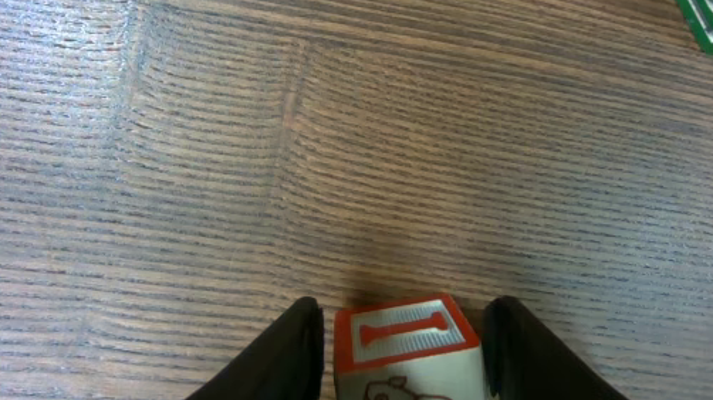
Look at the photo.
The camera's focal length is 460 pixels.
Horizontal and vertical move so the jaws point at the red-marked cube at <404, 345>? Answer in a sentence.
Move 1mm to the left and 4mm down to align with the red-marked cube at <404, 345>.

